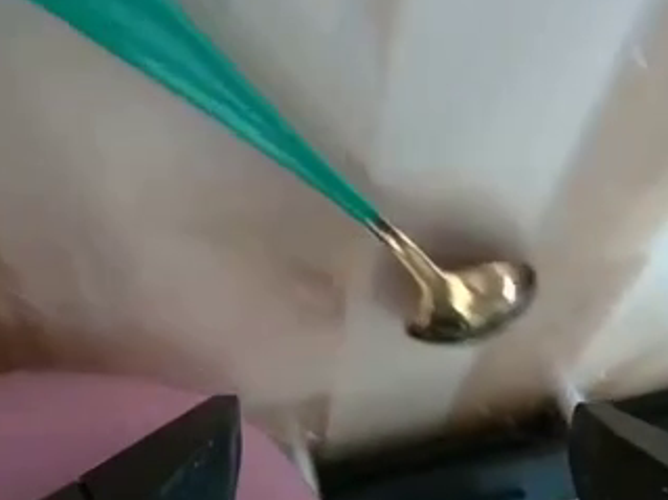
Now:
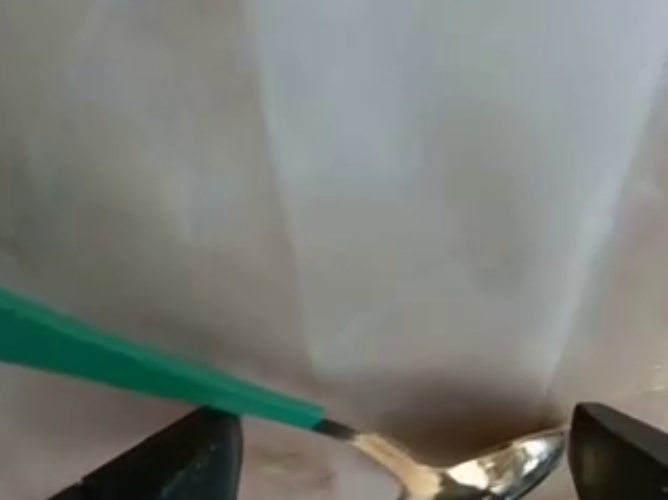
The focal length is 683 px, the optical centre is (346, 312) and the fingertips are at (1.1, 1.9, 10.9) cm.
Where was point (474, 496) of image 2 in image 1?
[457, 321]
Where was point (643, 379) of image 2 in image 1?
[598, 245]
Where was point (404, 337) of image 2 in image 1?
[447, 156]
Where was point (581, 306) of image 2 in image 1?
[573, 157]
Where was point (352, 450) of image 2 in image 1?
[383, 256]
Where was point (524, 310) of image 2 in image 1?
[534, 151]
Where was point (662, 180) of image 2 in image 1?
[648, 51]
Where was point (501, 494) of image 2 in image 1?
[474, 326]
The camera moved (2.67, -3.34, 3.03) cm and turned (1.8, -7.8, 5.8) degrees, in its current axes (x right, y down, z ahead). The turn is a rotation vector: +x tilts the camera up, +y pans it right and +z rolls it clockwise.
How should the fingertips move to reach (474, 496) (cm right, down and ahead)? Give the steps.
In image 1: (457, 321)
Lens distortion: small
With the camera's turn undone = (457, 321) rotated by (-1.8, 7.8, -5.8) degrees = (557, 327)
Parallax in y = 327 - 496 = -169 px
Pixels from centre = 327 - 312 = 15 px
Depth = (focal length * move down - pixels from centre * move ahead) / parallax = (683 * (-3.34) - 15 * 3.03) / (-169) = (-2281.22 - 45.45) / (-169) = -2326.67 / (-169) = 13.8 cm
Right of the camera = (x - centre x) * depth / focal length = (474 - 346) * 13.8 / 683 = 2.6 cm
Down from the camera = (y - centre y) * depth / focal length = (496 - 312) * 13.8 / 683 = 3.7 cm
Offset = (right, down, depth) - fingertips = (2.6, 3.7, 13.8) - (1.1, 1.9, 10.9) = (1.5, 1.8, 2.9) cm
Between the fingers? no
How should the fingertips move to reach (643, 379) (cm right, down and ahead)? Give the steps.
In image 1: (598, 245)
Lens distortion: small
With the camera's turn undone = (598, 245) rotated by (-1.8, 7.8, -5.8) degrees = (701, 232)
Parallax in y = 232 - 379 = -147 px
Pixels from centre = 232 - 312 = -80 px
Depth = (focal length * move down - pixels from centre * move ahead) / parallax = (683 * (-3.34) - (-80) * 3.03) / (-147) = (-2281.22 - (-242.4)) / (-147) = -2038.82 / (-147) = 13.9 cm
Right of the camera = (x - centre x) * depth / focal length = (643 - 346) * 13.9 / 683 = 6.0 cm
Down from the camera = (y - centre y) * depth / focal length = (379 - 312) * 13.9 / 683 = 1.4 cm
Offset = (right, down, depth) - fingertips = (6.0, 1.4, 13.9) - (1.1, 1.9, 10.9) = (4.9, -0.5, 3.0) cm
Between the fingers? no
